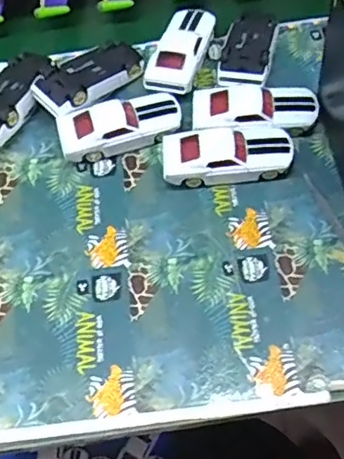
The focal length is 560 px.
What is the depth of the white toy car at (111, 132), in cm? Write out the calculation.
Edges: (59, 142), (181, 107)
Actual span ≈ 13.6 cm
Apparent span = √((181 - 59)² + (142 - 107)²) = 127 px
Distance = focal length × actual span / apparent span = 560 × 13.6 / 127 = 60.0 cm
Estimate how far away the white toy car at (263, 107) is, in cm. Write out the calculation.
Edges: (191, 105), (319, 111)
Actual span ≈ 13.3 cm
Apparent span = √((319 - 191)² + (111 - 105)²) = 128 px
Distance = focal length × actual span / apparent span = 560 × 13.3 / 128 = 58.2 cm
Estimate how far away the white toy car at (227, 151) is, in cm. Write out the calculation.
Edges: (162, 161), (294, 148)
Actual span ≈ 13.4 cm
Apparent span = √((294 - 162)² + (161 - 148)²) = 133 px
Distance = focal length × actual span / apparent span = 560 × 13.4 / 133 = 56.4 cm
